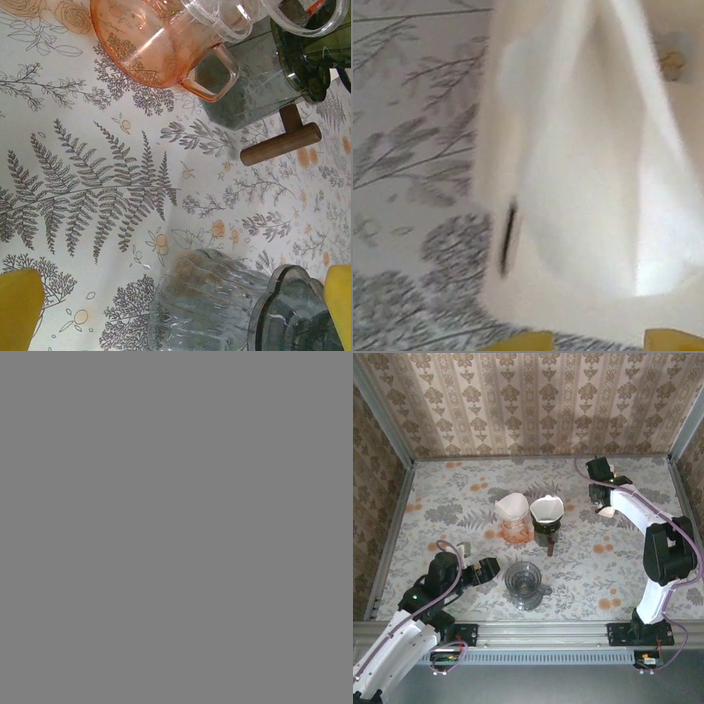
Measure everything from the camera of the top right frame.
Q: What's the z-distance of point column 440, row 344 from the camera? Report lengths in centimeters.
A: Point column 440, row 344 sits about 20.8 cm away.
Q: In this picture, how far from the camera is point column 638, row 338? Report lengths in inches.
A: Somewhere near 8.4 in.
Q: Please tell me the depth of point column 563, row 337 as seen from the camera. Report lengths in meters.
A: That's 0.212 m.
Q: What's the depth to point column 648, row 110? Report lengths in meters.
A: 0.106 m from the camera.
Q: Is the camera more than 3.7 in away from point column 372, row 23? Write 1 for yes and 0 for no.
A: 1
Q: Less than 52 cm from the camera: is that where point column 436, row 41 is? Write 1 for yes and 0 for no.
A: 1
